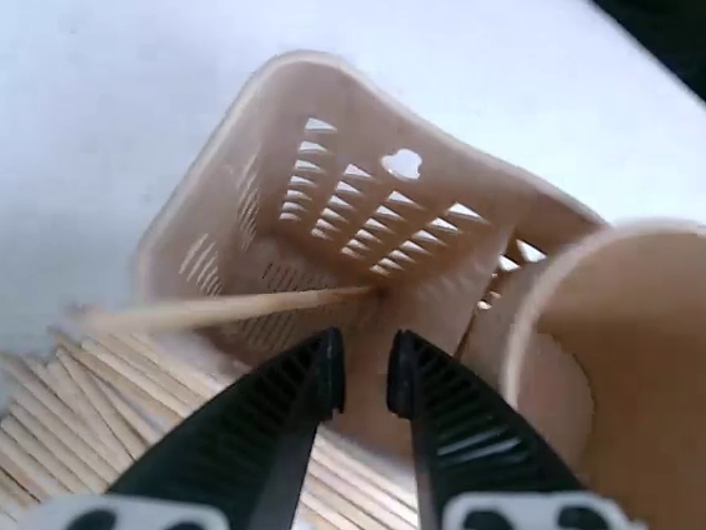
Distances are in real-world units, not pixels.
distance from pixel <407, 28> to pixel <53, 83>: 7.7 in
larger camera distance pixel <326, 19> or pixel <356, 520>: pixel <326, 19>
pixel <13, 300> camera depth: 10.0 in
pixel <53, 83> vs pixel <427, 46> farther: pixel <427, 46>
camera-to-pixel <407, 28> distance: 13.2 in
depth at pixel <263, 464>: 3.6 in
